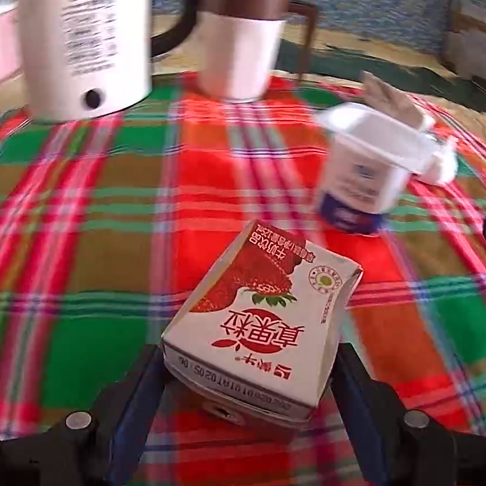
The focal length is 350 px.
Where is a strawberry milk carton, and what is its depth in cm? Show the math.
Pixel: (254, 338)
Edge pixels: (191, 295), (333, 360)
Span in pixels = sqrt((333 - 191)^2 + (360 - 295)^2) = 156 px
True span: about 5.0 cm
Depth = focal length * true span / span in pixels = 350 * 5.0 / 156 = 11.2 cm
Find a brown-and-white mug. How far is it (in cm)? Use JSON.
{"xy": [241, 10], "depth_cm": 26.5}
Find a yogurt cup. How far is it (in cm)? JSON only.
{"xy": [374, 152], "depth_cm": 15.5}
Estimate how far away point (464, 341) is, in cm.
15.6
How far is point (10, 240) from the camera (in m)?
0.169
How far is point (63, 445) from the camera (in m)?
0.063
